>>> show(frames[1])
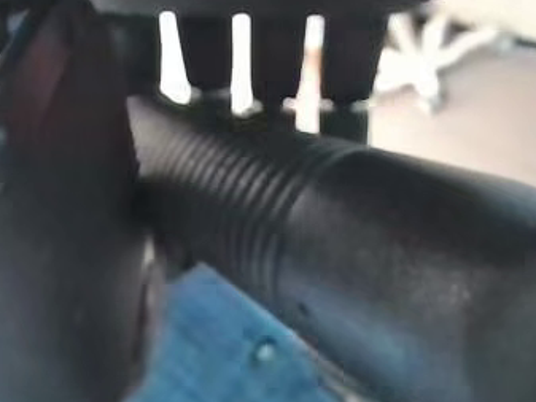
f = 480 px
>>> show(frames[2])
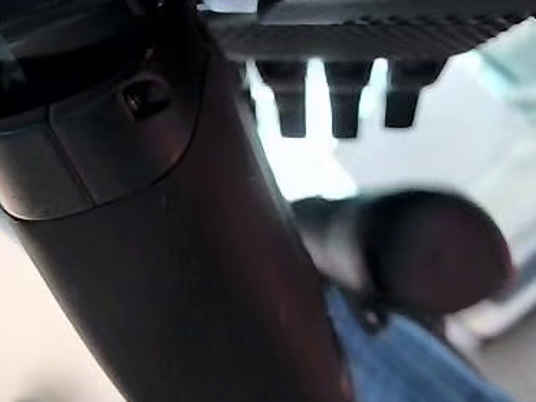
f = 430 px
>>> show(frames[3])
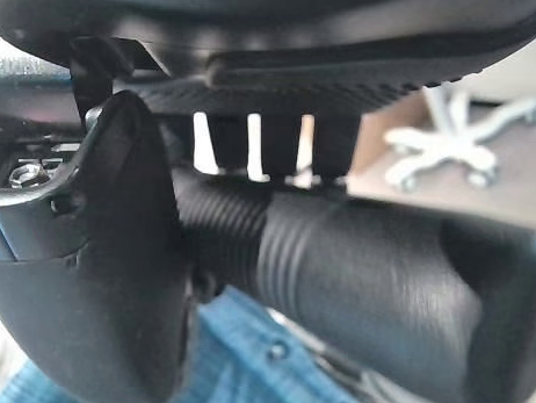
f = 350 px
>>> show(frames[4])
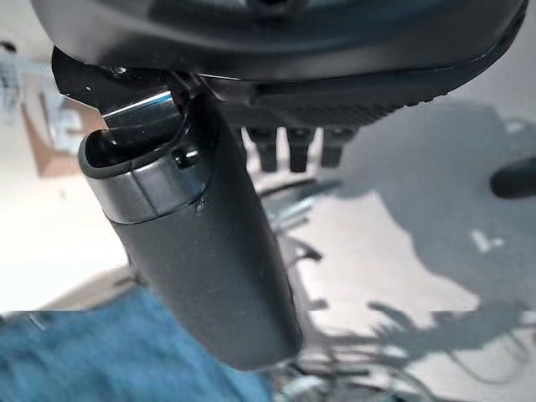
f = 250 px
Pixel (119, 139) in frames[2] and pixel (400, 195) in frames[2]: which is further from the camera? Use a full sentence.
Of pixel (119, 139) in frames[2] and pixel (400, 195) in frames[2], the camera is farther from pixel (400, 195) in frames[2].

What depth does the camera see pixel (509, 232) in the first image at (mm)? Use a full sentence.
The camera sees pixel (509, 232) in the first image at a depth of 69 mm.

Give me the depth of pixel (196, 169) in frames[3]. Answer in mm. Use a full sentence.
Pixel (196, 169) in frames[3] lies at roughly 114 mm from the camera.

